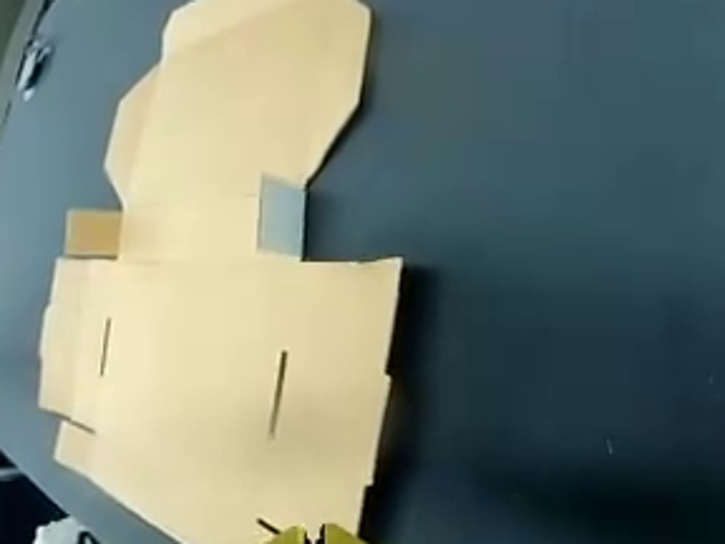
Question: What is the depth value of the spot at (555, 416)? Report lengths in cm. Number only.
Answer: 18.6

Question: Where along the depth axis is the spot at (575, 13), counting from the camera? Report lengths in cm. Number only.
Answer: 20.9

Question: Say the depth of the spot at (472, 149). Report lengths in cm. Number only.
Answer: 22.9

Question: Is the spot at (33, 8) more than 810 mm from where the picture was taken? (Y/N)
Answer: Y

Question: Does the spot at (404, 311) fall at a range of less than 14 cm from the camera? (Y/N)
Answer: N

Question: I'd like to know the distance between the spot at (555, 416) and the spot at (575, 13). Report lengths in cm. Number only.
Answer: 17.6

